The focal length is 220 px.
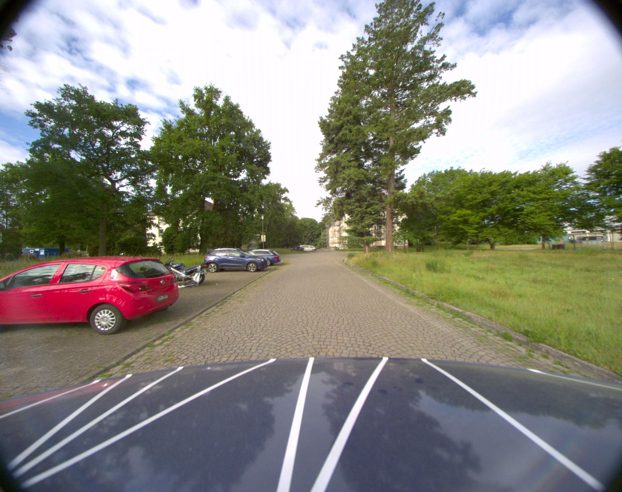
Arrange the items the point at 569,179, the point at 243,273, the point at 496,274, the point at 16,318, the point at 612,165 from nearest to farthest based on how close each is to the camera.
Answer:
the point at 16,318, the point at 496,274, the point at 243,273, the point at 612,165, the point at 569,179

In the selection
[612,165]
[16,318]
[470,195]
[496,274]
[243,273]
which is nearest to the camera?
[16,318]

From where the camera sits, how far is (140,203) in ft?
77.3

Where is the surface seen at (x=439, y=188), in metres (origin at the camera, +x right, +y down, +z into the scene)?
(25.30, -11.76, 43.27)

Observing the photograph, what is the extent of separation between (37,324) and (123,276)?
1624 millimetres

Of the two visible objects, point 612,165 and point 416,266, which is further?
point 612,165

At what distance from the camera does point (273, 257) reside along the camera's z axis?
1902cm

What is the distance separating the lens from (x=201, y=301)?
7.36 meters

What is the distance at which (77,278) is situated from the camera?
175 inches

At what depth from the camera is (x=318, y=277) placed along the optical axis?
11.8 meters

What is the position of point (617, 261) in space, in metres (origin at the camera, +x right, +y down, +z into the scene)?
(18.14, 0.78, 12.97)

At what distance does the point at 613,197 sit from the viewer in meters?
17.7

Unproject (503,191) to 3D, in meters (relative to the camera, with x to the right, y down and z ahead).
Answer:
(28.33, -8.41, 32.36)

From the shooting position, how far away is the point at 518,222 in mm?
28452

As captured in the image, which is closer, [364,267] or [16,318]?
[16,318]

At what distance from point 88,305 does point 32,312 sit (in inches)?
40.0

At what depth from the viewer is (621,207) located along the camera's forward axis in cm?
1692

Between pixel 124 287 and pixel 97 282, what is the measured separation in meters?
0.46

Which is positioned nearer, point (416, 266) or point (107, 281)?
point (107, 281)

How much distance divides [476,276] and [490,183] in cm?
2610

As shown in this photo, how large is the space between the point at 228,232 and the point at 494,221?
50.7m

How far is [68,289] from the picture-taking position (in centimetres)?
432

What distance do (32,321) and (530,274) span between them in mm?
15316
